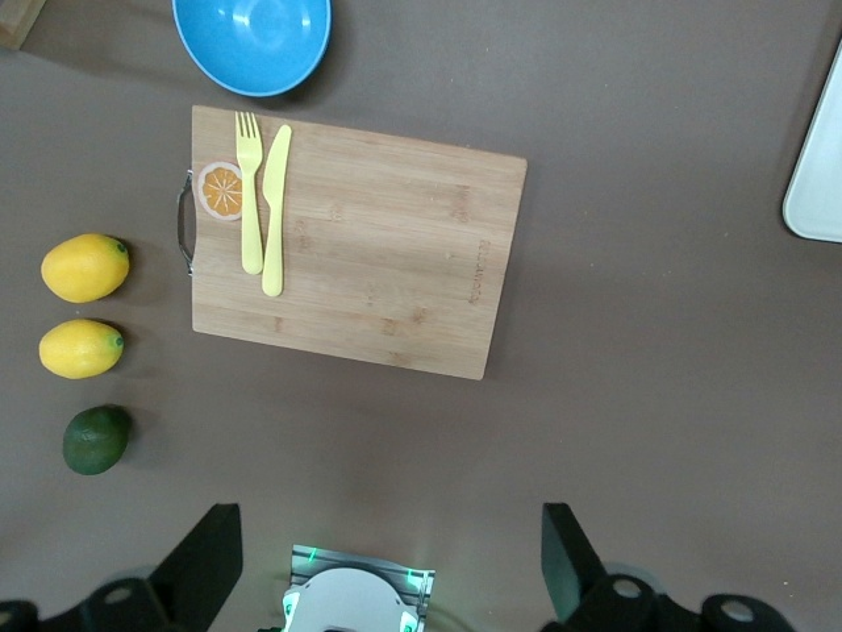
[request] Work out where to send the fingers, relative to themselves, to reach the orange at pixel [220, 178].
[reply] Left: 19.5 centimeters, up: 17.4 centimeters, forward: 35.9 centimeters
